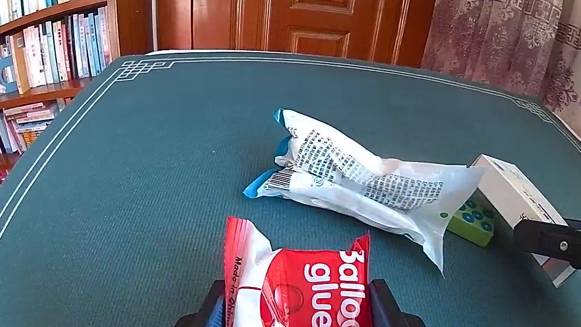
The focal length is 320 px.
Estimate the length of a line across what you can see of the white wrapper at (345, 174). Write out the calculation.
Actual span: about 12.5 cm
Endpoints: (278, 149), (451, 215)
Span in the image = sqrt((451 - 278)^2 + (215 - 149)^2) = 185 px
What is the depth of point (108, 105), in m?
0.289
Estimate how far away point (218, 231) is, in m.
0.188
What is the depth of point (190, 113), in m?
0.285
